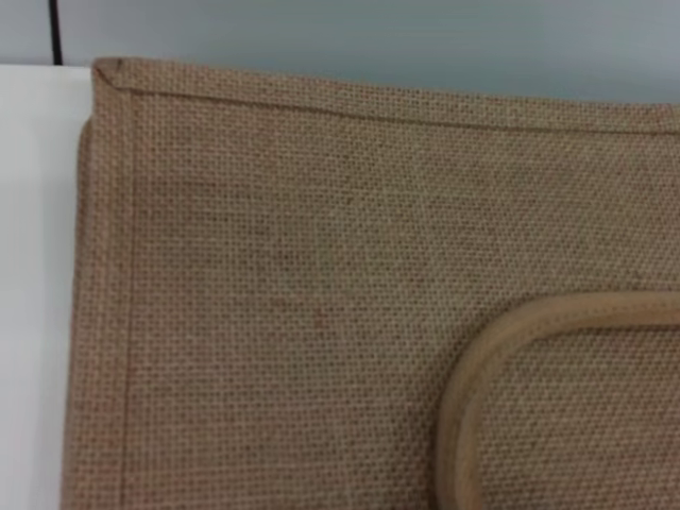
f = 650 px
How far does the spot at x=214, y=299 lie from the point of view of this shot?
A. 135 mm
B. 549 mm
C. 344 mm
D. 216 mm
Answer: D.
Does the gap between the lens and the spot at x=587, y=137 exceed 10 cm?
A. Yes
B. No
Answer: A.
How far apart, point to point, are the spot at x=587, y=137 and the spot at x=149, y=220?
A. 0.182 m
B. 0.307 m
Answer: A.
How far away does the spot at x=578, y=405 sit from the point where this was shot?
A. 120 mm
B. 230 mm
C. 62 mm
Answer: B.
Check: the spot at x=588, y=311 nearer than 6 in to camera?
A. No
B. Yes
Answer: A.
